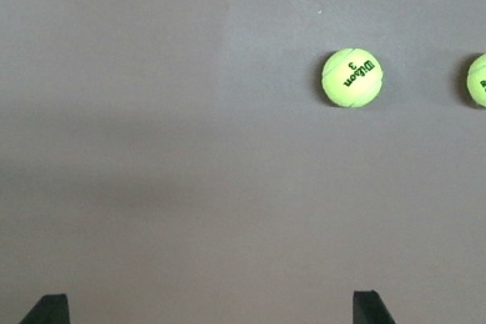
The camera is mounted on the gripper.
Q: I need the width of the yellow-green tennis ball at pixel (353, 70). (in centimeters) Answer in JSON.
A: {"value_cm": 6.8}
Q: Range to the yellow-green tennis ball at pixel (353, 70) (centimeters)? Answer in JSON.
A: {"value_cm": 54.9}
